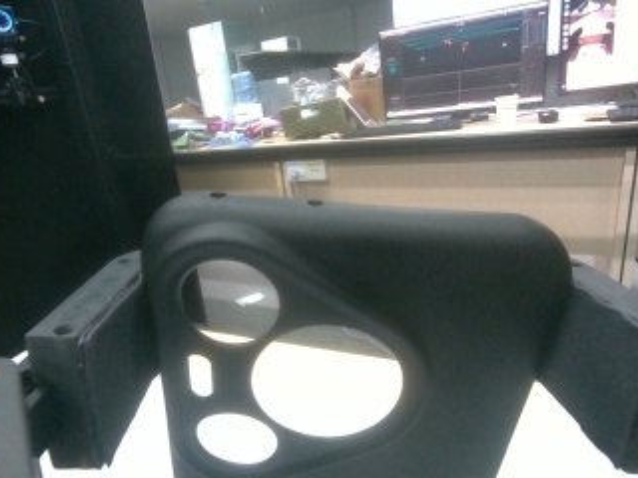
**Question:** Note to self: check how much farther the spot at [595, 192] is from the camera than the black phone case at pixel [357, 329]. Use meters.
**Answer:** 1.31

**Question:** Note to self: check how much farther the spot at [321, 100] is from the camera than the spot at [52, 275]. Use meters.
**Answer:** 0.41

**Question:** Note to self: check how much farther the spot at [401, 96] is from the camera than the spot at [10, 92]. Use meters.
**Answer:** 0.61

